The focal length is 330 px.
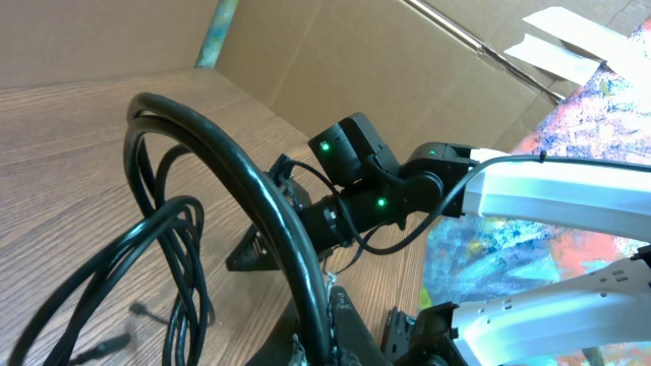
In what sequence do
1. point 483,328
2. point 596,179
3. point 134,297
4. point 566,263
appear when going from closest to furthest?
point 596,179, point 483,328, point 134,297, point 566,263

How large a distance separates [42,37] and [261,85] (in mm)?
511

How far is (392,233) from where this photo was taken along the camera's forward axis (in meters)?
0.813

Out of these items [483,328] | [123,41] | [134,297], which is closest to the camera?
[483,328]

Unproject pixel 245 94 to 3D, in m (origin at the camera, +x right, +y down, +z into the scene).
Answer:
(-0.237, -0.263, 0.970)

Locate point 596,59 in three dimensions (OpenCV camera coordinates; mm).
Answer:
(564, -259, 683)

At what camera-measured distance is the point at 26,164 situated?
0.458 m

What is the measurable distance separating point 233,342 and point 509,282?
0.837 metres

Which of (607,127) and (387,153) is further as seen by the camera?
(607,127)

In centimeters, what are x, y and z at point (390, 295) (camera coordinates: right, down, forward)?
(12.3, 21.7, 64.0)

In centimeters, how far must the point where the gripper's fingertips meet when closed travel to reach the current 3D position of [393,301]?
58.5

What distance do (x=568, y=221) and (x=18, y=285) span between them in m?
0.557

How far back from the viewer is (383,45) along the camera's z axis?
809 mm

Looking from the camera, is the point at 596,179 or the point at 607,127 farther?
the point at 607,127

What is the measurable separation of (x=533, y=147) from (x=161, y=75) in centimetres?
93.0

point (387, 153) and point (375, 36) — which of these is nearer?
point (387, 153)

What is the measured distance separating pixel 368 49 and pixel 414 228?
18.74 inches

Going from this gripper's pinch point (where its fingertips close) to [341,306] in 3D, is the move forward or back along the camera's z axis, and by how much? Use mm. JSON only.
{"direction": "back", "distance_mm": 17}

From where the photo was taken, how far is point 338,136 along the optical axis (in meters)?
0.352

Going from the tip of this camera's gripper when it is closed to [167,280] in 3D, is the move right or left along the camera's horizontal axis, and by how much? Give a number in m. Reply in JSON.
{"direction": "left", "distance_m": 0.211}

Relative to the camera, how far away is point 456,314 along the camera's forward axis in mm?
394

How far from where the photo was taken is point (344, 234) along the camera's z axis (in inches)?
14.55

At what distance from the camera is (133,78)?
29.16 inches

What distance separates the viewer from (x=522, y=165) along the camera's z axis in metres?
0.307

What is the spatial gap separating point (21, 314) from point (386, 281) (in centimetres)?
54.9

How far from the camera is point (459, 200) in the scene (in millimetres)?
318

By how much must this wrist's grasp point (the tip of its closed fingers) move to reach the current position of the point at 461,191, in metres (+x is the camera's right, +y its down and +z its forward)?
(0.130, -0.026, 0.220)
